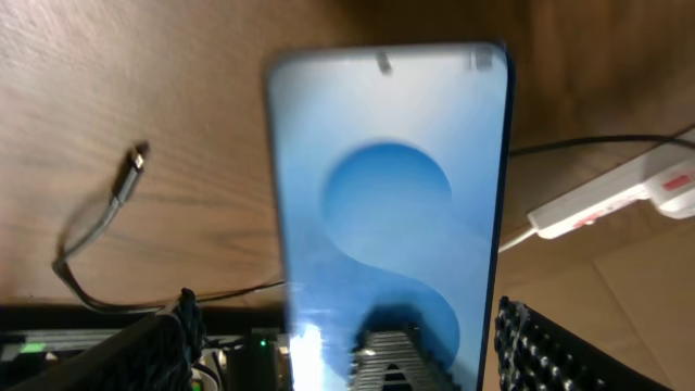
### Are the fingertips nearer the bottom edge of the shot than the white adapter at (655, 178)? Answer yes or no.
Yes.

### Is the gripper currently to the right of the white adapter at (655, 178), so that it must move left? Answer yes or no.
No.

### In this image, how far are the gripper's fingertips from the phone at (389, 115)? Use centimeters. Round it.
6 centimeters in a straight line.

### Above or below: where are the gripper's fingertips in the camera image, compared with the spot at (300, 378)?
The gripper's fingertips appear above the spot at (300, 378) in the camera image.

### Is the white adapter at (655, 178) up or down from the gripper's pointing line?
Go down.

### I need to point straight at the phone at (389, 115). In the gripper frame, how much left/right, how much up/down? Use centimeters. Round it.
It's 1 centimeter right and 5 centimeters up.

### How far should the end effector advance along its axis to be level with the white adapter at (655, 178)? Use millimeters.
Around 212 millimeters forward.

